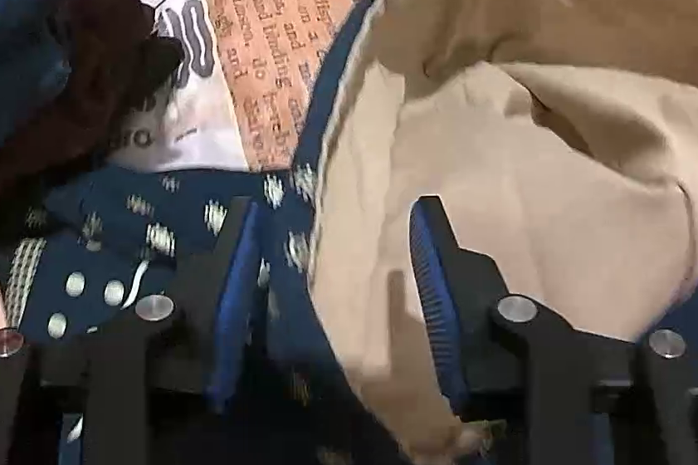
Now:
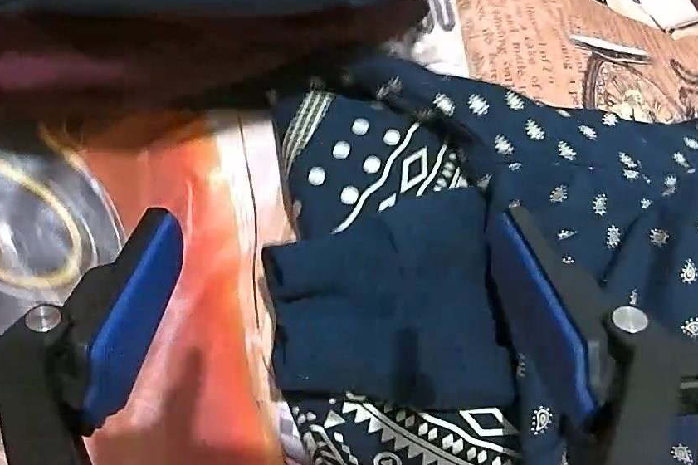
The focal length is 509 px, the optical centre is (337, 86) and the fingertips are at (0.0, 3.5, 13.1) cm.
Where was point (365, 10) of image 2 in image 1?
[11, 139]
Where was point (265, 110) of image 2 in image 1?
out of view
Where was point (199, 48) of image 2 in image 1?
out of view
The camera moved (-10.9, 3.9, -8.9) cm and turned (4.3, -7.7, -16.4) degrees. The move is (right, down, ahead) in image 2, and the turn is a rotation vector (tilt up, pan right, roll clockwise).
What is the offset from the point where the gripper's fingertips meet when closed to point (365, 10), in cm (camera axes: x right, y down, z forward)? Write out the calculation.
Same point in image 1: (11, 139)
Lens distortion: too large to triangulate
Depth ≈ 25.1 cm
Right of the camera = (x − centre x) × depth ÷ focal length = (365 − 337) × 25.1 ÷ 509 = 1.4 cm
Down from the camera = (y − centre y) × depth ÷ focal length = (10 − 86) × 25.1 ÷ 509 = -3.7 cm
From the fingertips = (right, down, depth) − fingertips = (1.4, -3.7, 25.1) − (0.0, 3.5, 13.1) = (1.4, -7.2, 12.0) cm
Between the fingers? no
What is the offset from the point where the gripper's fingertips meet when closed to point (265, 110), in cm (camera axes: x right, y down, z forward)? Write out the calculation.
Same point in image 1: out of view, so can't triangulate
Depth ≈ 30.0 cm
Right of the camera = (x − centre x) × depth ÷ focal length = (265 − 337) × 30.0 ÷ 509 = -4.2 cm
Down from the camera = (y − centre y) × depth ÷ focal length = (110 − 86) × 30.0 ÷ 509 = 1.4 cm
From the fingertips = (right, down, depth) − fingertips = (-4.2, 1.4, 30.0) − (0.0, 3.5, 13.1) = (-4.2, -2.1, 16.9) cm
Between the fingers? no
